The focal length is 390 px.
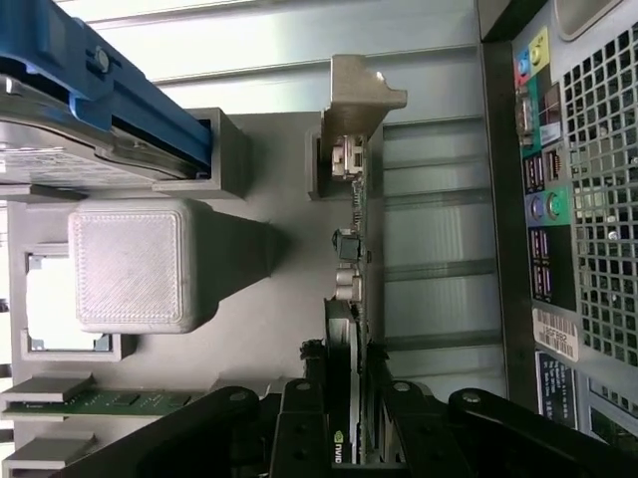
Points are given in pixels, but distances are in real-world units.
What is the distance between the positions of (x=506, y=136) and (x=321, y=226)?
0.106 meters

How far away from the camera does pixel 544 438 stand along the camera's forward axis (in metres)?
0.082

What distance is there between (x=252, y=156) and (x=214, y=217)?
0.130 metres

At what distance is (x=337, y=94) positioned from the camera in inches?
4.62

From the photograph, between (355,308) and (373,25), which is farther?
(373,25)

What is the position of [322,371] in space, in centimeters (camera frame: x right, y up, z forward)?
(0.1, -4.1, 12.6)

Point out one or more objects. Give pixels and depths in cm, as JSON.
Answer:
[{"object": "gpu", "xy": [361, 249], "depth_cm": 14.9}, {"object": "pale satin metal bracket", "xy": [354, 100], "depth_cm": 11.7}]

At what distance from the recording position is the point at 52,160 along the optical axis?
0.439 ft

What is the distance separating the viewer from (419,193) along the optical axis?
218 mm

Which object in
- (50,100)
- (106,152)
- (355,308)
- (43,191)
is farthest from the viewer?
(43,191)

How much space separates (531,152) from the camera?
18.7 centimetres

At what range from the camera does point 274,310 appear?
21.9cm

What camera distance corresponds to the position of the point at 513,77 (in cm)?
19.7

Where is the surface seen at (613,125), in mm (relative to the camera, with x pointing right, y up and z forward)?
(101, 40, 132)

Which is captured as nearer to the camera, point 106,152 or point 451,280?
point 106,152

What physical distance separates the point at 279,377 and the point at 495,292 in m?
0.129

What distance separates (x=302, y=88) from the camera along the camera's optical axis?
0.223 m

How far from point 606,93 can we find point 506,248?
8.5 centimetres
